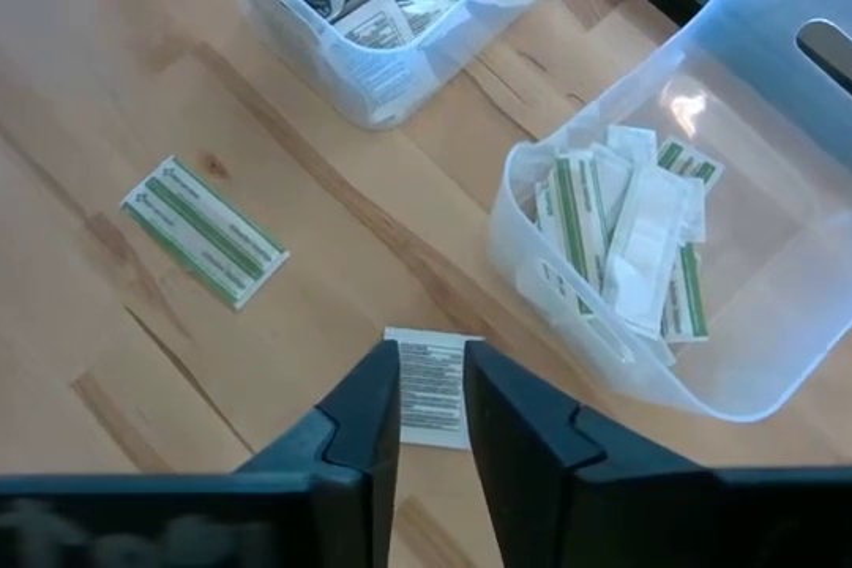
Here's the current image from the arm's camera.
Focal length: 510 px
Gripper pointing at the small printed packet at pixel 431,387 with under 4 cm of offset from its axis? No
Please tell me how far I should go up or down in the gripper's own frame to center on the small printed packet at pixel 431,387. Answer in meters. 0.085 down
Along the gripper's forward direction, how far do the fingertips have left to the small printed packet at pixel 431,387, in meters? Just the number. 0.127
